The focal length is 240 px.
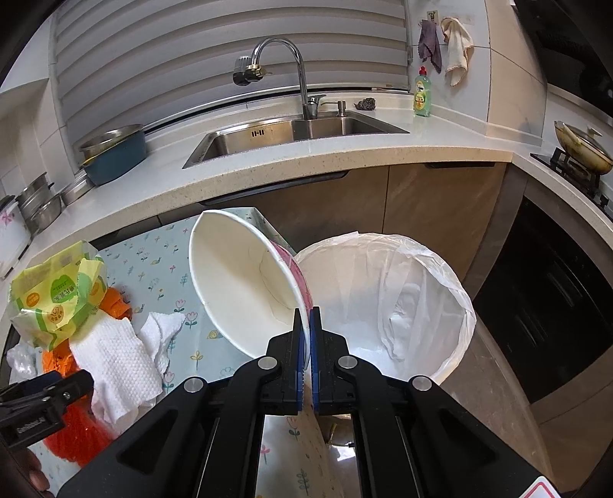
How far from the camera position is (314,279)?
36.7 centimetres

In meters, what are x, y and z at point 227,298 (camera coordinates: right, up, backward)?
(-0.046, -0.023, -0.130)

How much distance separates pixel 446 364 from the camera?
196 millimetres

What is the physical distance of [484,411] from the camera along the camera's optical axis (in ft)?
1.991

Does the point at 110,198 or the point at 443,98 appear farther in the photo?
the point at 443,98

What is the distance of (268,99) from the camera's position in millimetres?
795

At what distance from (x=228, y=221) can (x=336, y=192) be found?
15.98 inches

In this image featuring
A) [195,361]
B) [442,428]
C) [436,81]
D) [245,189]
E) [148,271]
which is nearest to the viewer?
[442,428]

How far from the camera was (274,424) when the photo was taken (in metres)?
0.159

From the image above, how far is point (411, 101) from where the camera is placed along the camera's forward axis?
878 mm

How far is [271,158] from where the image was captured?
1.361ft

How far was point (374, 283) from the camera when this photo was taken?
395 mm

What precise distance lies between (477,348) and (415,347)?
806mm

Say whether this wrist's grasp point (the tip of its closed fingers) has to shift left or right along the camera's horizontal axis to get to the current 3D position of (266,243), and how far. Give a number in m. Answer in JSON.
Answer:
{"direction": "left", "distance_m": 0.019}

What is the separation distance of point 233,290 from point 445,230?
2.392 ft

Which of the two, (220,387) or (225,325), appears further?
(225,325)

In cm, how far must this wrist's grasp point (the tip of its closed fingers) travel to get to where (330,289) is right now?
27.5

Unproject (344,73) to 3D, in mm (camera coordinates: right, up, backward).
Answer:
(158, 801, -797)

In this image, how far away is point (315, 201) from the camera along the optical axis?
49.4cm

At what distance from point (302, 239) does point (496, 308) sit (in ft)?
2.860

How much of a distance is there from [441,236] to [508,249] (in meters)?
0.314

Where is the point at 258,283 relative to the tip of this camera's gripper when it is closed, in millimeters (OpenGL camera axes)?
(-32, 21, -13)

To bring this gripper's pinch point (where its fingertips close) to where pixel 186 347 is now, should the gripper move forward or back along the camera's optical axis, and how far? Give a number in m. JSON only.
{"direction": "forward", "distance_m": 0.088}

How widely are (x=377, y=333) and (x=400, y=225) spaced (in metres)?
0.314

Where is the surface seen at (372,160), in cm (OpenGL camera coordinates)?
(13.0, 19.6, -44.1)

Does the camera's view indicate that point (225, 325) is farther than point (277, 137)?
No

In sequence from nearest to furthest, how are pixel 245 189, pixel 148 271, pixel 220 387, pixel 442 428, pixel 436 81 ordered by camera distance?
pixel 442 428, pixel 220 387, pixel 148 271, pixel 245 189, pixel 436 81
